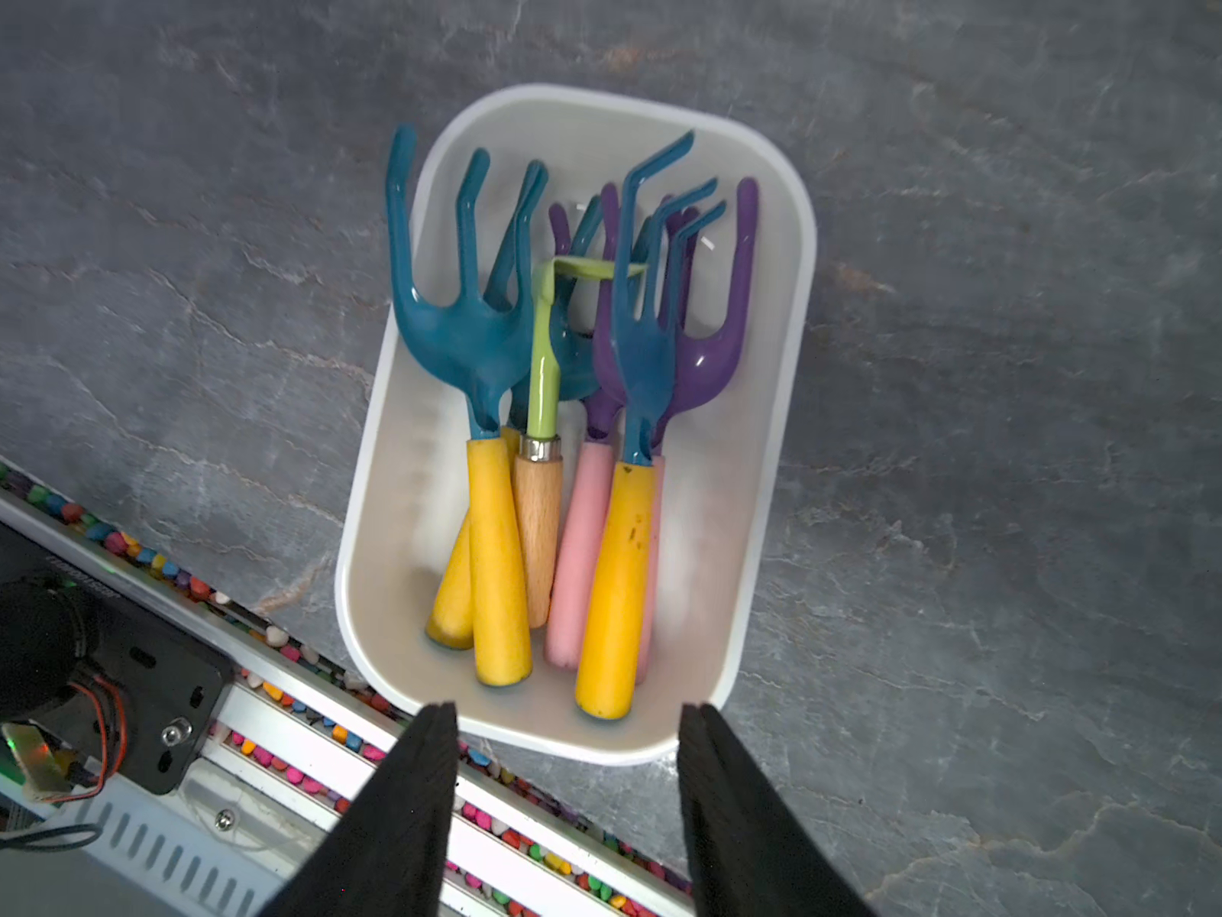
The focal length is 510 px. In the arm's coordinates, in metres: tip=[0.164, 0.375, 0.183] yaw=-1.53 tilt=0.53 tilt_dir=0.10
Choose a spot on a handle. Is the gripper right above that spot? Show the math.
Handle: pixel (617, 597)
Spot straight below the gripper: (576, 581)
Offset right in the image ≈ 0.018 m
Offset up in the image ≈ 0.000 m
Image right, in the arm's axes = (cos(yaw), sin(yaw)) = (cos(-1.53), sin(-1.53)) = (0.041, -0.999)
Image up, in the arm's axes = (-sin(yaw), cos(yaw)) = (0.999, 0.041)
Move = offset right * image right + offset up * image up = 0.018 * (0.041, -0.999) + 0.000 * (0.999, 0.041) = (0.001, -0.018) m
New position = tip + move = (0.164, 0.375) + (0.001, -0.018) = (0.165, 0.357) m
Distance to move = sqrt(0.001^2 + (-0.018)^2) = 0.018 m
Lined up (within 0.02 m)? 0.018 < 0.02, so yes
